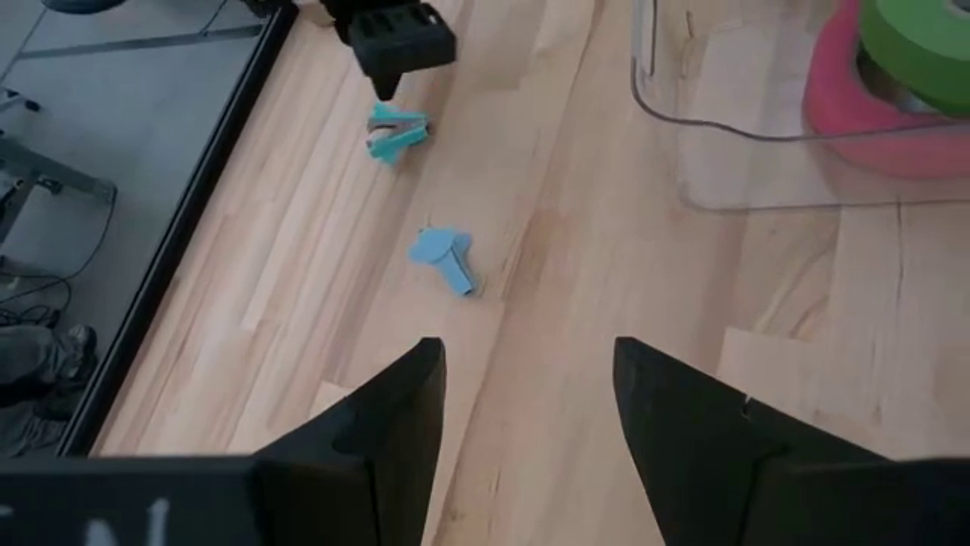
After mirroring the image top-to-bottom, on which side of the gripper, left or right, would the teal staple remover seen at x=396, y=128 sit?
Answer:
Left.
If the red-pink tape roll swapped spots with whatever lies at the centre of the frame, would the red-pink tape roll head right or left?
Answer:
Left.
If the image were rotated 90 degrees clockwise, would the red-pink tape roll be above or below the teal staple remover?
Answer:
Below.
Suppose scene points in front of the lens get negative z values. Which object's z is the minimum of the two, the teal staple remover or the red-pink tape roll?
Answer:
The teal staple remover.
